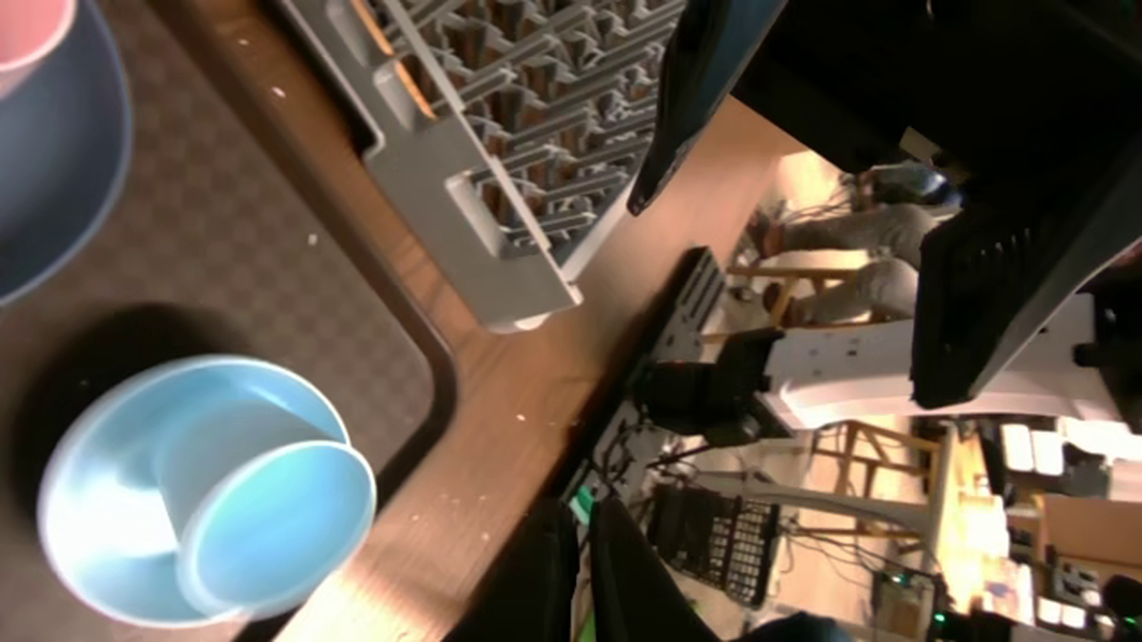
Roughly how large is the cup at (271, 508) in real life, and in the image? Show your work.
Physical span: about 9.5 cm
Edges: (247, 398), (292, 605)
Apparent span = sqrt((292 - 247)^2 + (605 - 398)^2) = 212 px
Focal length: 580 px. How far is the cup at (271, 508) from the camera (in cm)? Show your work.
Distance = focal length * physical span / apparent span = 580 * 9.5 / 212 = 26.0 cm
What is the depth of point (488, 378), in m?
0.45
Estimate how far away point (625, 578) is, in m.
0.07
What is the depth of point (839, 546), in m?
2.51
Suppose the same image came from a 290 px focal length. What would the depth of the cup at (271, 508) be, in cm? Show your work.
Distance = focal length * physical span / apparent span = 290 * 9.5 / 212 = 13.0 cm
